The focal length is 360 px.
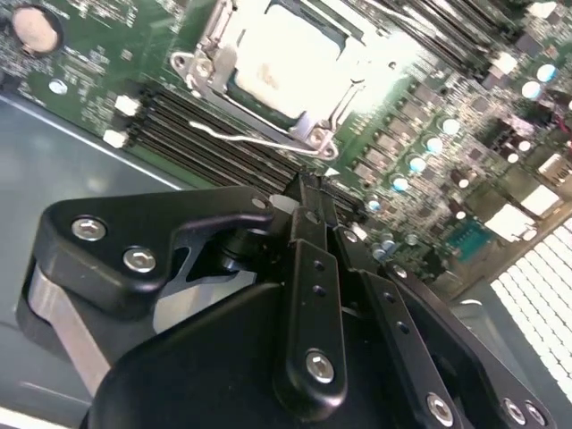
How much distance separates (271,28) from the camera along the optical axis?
0.167m

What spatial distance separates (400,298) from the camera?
3.77 inches

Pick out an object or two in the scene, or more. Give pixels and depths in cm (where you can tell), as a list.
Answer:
- thin silver wire locking lever (241,138)
- thin silver metal cpu cover (211,40): 17.2 cm
- small flat cpu (286,63): 17.4 cm

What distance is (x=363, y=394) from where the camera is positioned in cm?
6.9

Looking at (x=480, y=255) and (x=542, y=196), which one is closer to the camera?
(x=542, y=196)

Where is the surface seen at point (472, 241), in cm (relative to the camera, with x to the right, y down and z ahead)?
(12.0, 1.8, 22.6)

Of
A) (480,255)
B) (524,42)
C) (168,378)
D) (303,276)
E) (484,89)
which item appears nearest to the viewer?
(168,378)

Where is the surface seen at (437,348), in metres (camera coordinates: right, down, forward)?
(0.042, 0.037, 0.097)

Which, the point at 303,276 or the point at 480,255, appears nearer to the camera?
the point at 303,276

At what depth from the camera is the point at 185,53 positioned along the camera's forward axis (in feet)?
0.590

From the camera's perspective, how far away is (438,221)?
229 mm

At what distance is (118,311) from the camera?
0.067 m

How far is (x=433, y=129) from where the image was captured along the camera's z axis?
197mm

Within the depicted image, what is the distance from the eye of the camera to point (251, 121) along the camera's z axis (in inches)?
7.78

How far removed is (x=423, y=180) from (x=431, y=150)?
0.94 inches

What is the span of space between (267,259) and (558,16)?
0.183 metres

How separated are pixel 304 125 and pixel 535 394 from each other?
16.9cm
